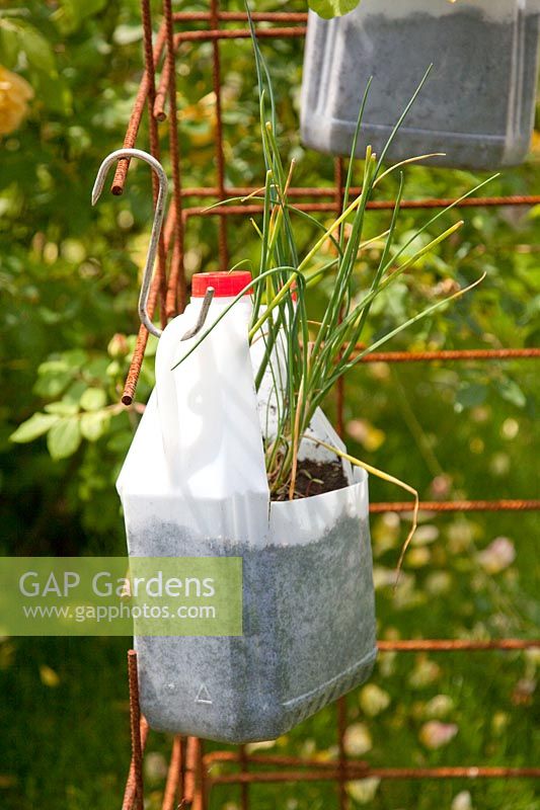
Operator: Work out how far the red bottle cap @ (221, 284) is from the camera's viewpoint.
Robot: 97.0 cm
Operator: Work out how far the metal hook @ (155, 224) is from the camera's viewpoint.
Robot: 94.0 cm
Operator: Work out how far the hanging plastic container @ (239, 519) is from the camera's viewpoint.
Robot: 94.2 cm
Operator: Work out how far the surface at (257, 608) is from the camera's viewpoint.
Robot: 97.1 cm
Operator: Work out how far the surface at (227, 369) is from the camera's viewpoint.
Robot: 94.3 cm
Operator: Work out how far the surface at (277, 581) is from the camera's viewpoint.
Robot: 96.8 cm
